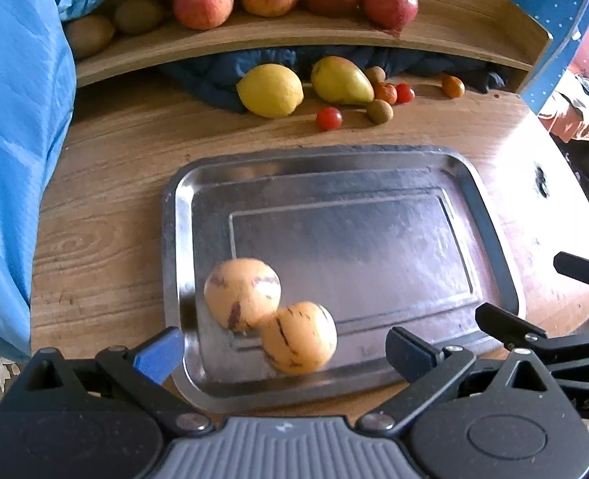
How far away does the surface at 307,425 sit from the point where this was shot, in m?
0.057 m
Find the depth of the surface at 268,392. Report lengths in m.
0.194 m
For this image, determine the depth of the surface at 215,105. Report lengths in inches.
12.2 in
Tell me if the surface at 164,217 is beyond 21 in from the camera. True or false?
false
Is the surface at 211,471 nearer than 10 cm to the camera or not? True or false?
true
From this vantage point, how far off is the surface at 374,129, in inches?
12.5 in
